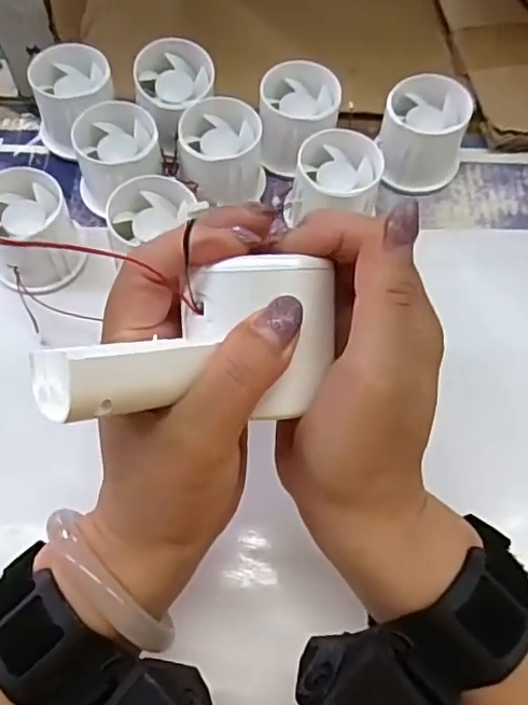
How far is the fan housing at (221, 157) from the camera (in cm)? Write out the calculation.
Opposite edges: (220, 96), (220, 205)
True size ≈ 6.9 cm
Size in pixels = 205 - 96 = 109 px
Focal length ≈ 610 px
Depth = focal length × true size / size in pixels = 610 × 6.9 / 109 = 38.6 cm
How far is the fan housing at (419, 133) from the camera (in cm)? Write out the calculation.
Opposite edges: (423, 73), (423, 194)
True size ≈ 7.9 cm
Size in pixels = 194 - 73 = 121 px
Depth = focal length × true size / size in pixels = 610 × 7.9 / 121 = 39.8 cm
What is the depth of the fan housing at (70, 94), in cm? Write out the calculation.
Opposite edges: (70, 43), (70, 160)
True size ≈ 7.8 cm
Size in pixels = 160 - 43 = 117 px
Depth = focal length × true size / size in pixels = 610 × 7.8 / 117 = 40.7 cm
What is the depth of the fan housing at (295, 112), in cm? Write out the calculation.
Opposite edges: (292, 60), (292, 177)
True size ≈ 7.7 cm
Size in pixels = 177 - 60 = 117 px
Depth = focal length × true size / size in pixels = 610 × 7.7 / 117 = 40.1 cm
